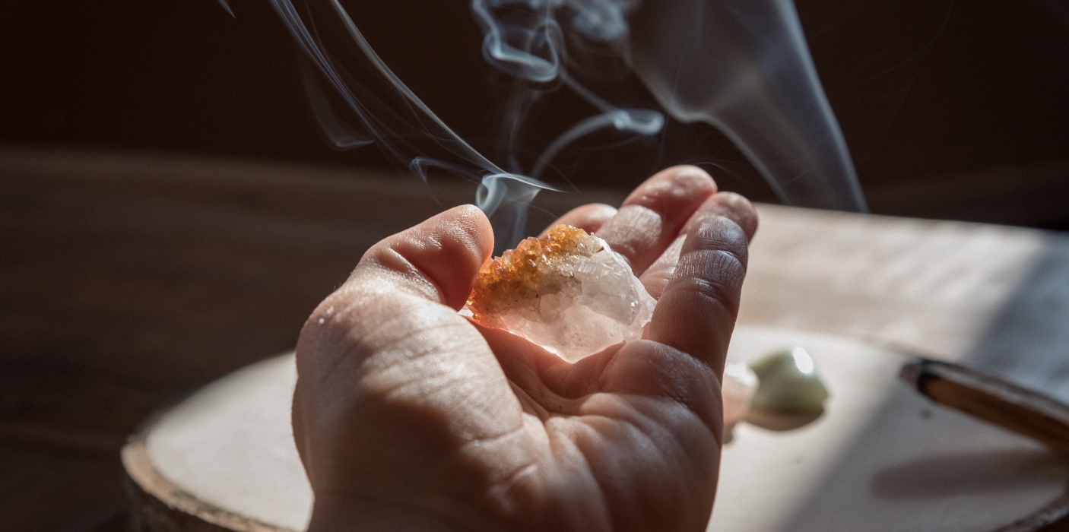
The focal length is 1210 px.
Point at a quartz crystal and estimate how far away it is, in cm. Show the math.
Pixel: (563, 294)
Endpoints: (474, 283), (652, 305)
Span in pixels = √((652 - 474)² + (305 - 283)²) = 179 px
True span ≈ 4.0 cm
Depth = focal length × true span / span in pixels = 1210 × 4.0 / 179 = 27.0 cm
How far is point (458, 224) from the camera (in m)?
0.259
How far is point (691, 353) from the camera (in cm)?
24.3
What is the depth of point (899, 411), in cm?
34.3
